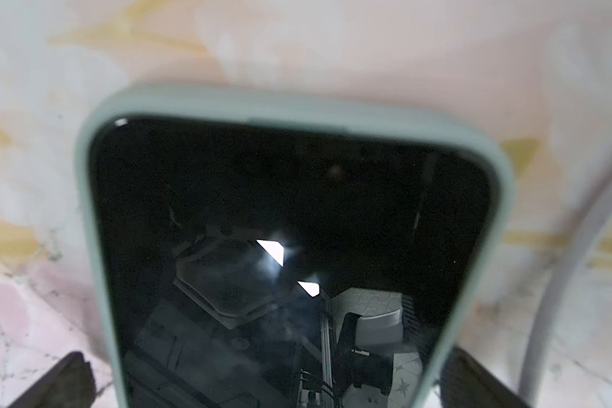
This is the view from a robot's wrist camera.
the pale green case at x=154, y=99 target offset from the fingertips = Left by 20 mm; up by 69 mm; back by 0 mm
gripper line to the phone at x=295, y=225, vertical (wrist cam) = Up by 45 mm
